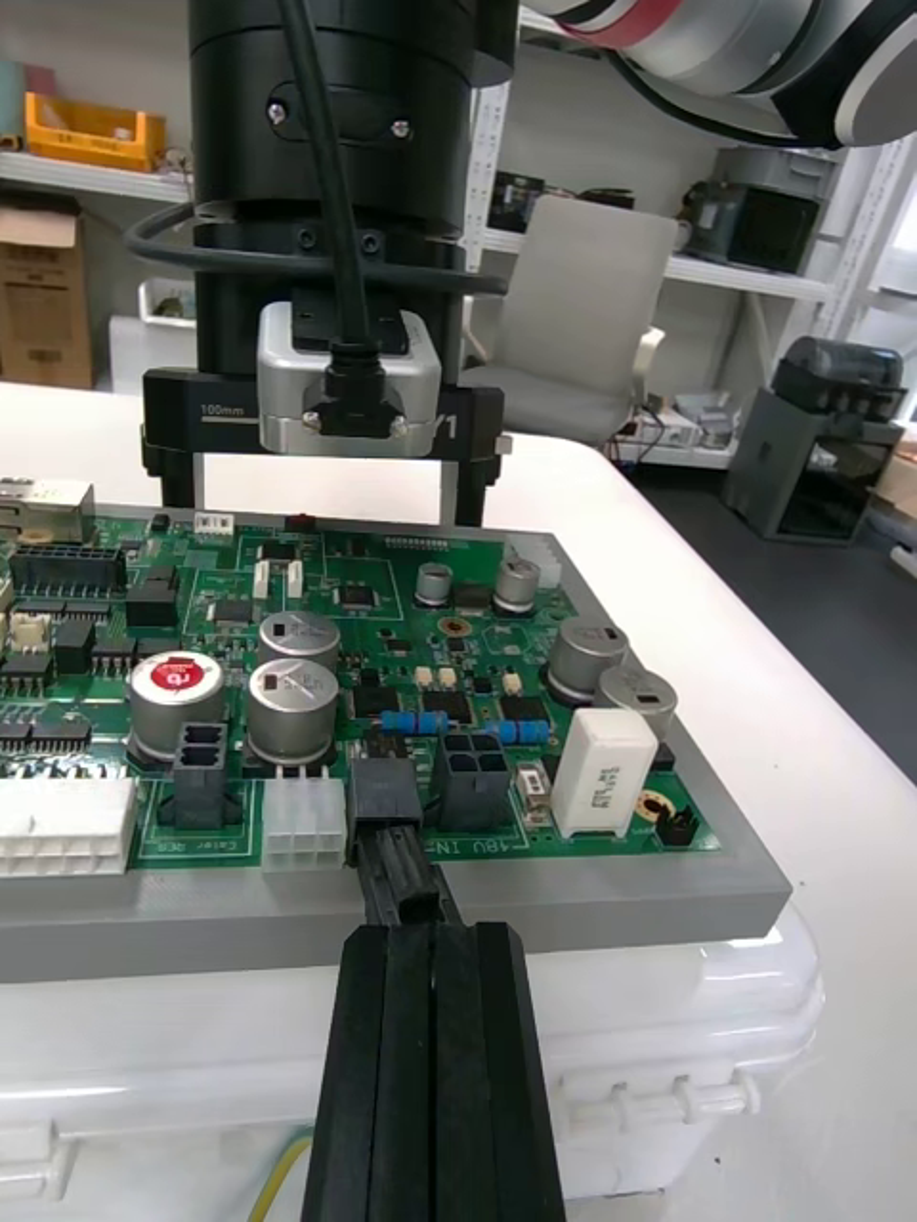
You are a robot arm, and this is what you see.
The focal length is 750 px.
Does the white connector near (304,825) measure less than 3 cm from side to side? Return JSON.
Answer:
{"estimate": true}
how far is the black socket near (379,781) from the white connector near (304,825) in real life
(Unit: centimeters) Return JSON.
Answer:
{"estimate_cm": 1.5}
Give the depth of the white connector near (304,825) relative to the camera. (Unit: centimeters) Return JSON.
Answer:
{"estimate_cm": 12.5}
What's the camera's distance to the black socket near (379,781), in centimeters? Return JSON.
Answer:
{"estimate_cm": 13.2}
